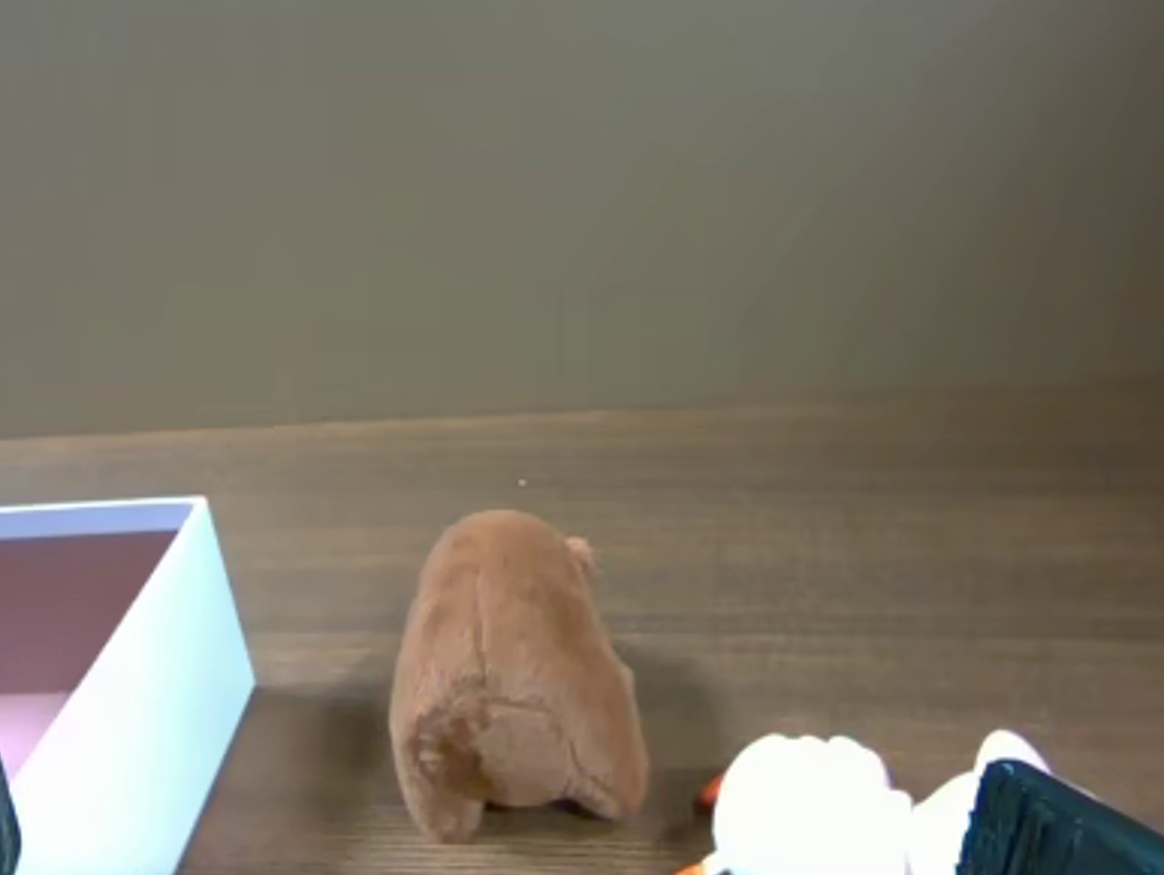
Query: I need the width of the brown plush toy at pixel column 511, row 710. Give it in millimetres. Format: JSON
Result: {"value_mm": 72}
